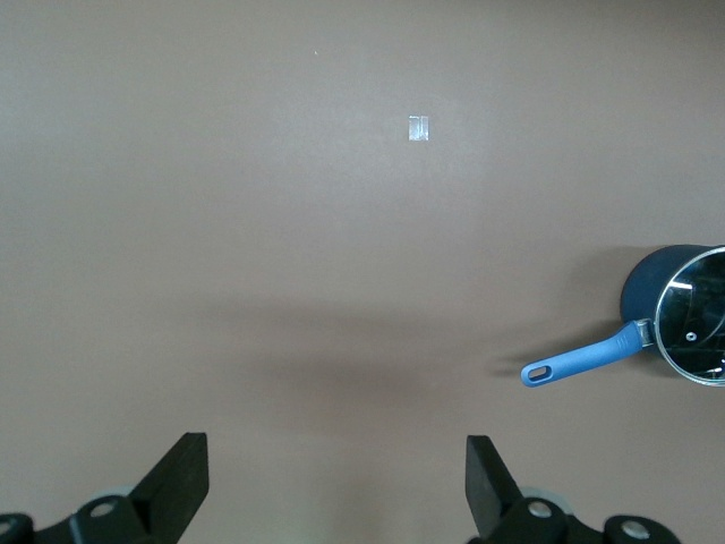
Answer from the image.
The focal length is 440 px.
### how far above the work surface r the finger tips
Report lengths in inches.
17.1

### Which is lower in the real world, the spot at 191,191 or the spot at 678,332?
spot at 191,191

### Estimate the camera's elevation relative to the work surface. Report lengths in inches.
23.1

